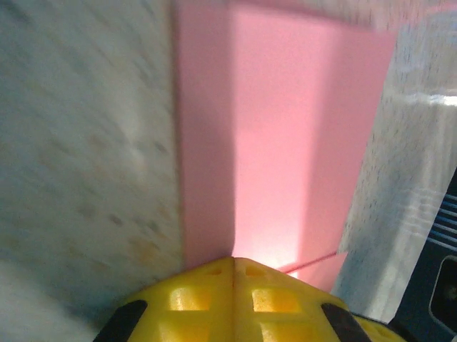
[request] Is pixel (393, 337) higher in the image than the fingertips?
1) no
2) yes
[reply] 1
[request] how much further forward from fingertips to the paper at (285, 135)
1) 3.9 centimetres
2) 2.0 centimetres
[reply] 2
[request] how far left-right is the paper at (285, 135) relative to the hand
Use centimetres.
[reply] 1.7 centimetres to the right.
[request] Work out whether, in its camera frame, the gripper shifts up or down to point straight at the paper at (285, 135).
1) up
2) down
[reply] 1
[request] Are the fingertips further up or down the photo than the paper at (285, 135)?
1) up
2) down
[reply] 2
